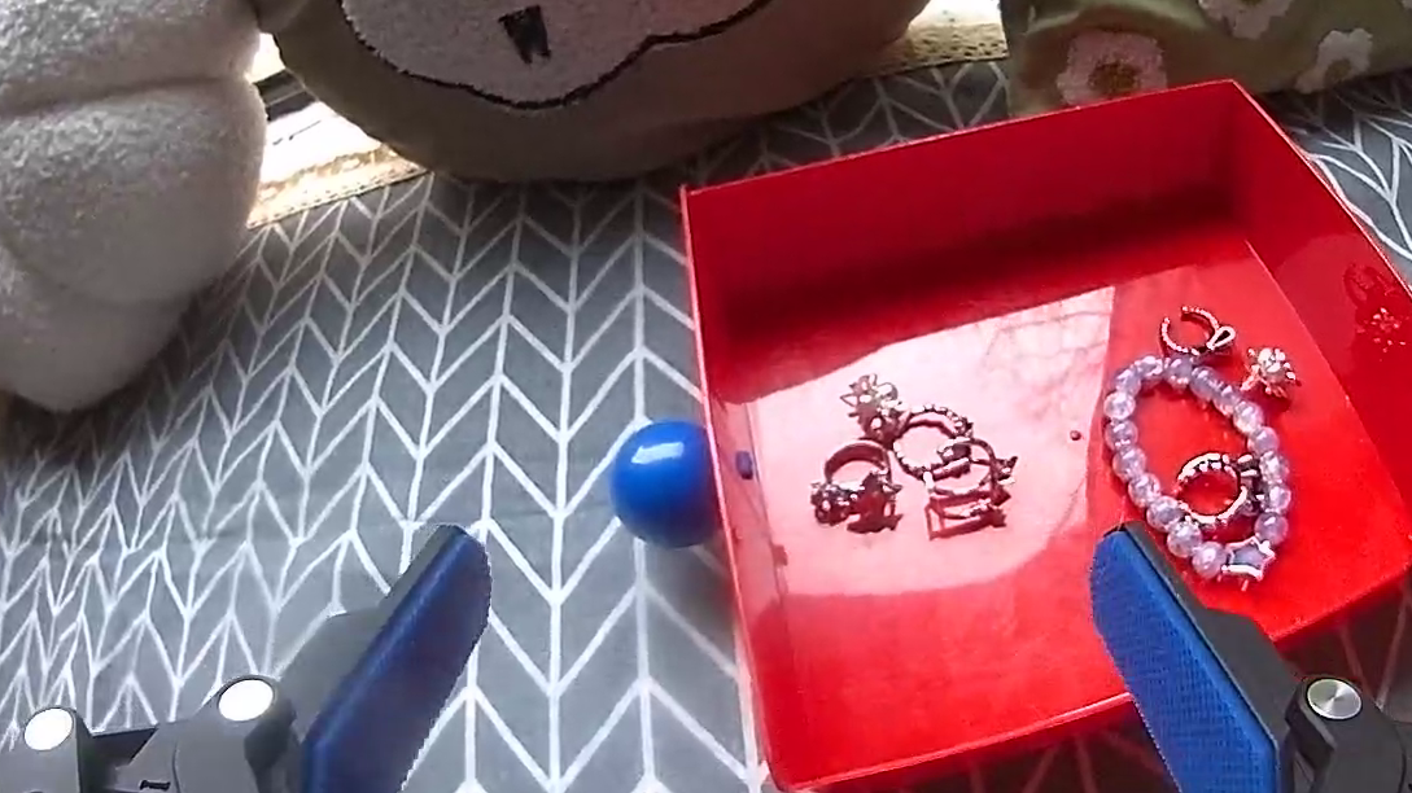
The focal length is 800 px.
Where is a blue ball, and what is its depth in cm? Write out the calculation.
Position in the image: (663, 491)
Edge pixels: (654, 423), (669, 546)
Size in the image = sqrt((669 - 654)^2 + (546 - 423)^2) = 124 px
True size ≈ 3.3 cm
Distance = focal length * true size / size in the image = 800 * 3.3 / 124 = 21.3 cm
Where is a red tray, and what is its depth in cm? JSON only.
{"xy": [993, 268], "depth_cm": 27.6}
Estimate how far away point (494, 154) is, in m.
0.332
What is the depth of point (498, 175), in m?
0.350
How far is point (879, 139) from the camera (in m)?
0.337
